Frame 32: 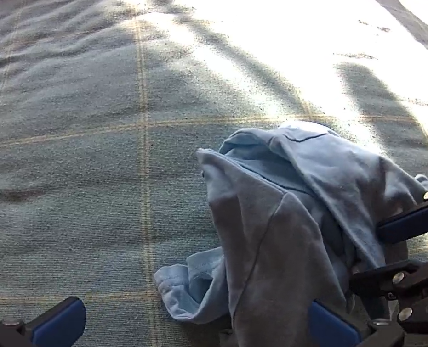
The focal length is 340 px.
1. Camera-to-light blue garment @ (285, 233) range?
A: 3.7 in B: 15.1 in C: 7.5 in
C
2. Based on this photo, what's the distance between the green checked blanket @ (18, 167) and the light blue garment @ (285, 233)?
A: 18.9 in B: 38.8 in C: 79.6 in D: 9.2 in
D
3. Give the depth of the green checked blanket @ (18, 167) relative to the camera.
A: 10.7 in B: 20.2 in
A
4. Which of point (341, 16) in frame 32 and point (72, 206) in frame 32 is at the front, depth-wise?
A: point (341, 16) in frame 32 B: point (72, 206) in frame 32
B
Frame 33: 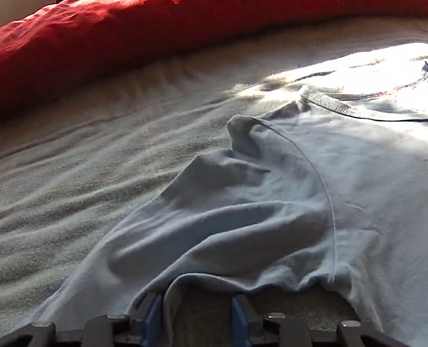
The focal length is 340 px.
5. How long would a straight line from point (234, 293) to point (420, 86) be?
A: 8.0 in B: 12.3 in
B
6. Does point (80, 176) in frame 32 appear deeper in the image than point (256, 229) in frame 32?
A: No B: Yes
B
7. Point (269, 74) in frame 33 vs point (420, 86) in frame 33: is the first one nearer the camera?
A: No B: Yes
A
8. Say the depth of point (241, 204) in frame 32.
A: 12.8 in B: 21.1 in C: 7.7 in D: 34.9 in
C
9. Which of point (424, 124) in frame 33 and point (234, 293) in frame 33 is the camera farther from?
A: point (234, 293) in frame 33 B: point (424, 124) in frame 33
B
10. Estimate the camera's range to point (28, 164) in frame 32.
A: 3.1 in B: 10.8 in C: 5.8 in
B
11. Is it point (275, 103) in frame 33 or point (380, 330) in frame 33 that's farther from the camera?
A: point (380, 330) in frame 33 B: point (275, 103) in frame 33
B
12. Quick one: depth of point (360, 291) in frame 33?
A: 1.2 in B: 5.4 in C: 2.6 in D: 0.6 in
B
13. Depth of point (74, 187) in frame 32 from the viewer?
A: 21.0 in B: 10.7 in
B
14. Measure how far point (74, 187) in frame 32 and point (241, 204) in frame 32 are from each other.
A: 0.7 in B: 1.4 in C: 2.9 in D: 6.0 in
D
